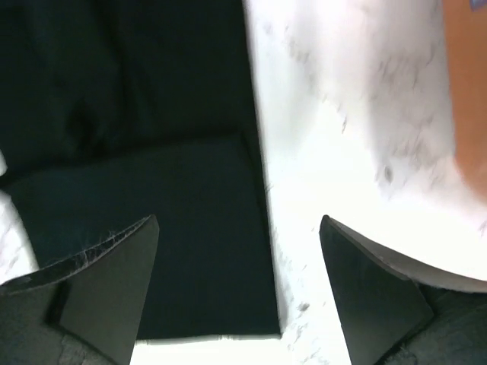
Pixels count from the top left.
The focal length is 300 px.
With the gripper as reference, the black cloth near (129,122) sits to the left.
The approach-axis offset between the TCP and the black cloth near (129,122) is 0.130 meters.
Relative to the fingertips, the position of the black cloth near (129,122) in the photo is higher.
